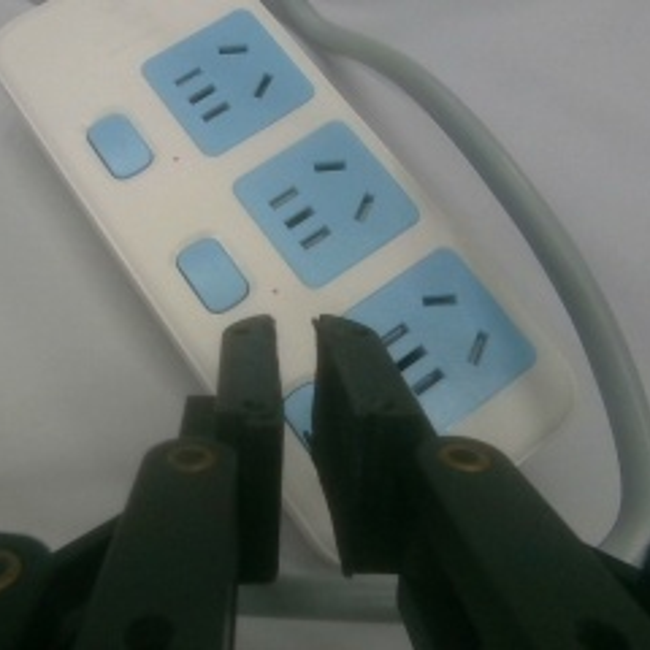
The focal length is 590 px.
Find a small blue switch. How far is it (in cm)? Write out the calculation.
Location: (212, 274)
Endpoints: (189, 244), (235, 305)
Size in the image = √((235 - 189)² + (305 - 244)²) = 76 px
Physical size ≈ 1.8 cm
Depth = focal length × physical size / size in the image = 590 × 1.8 / 76 = 14.0 cm
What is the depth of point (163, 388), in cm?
16.1
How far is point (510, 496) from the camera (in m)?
0.063
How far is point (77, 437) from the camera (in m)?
0.157
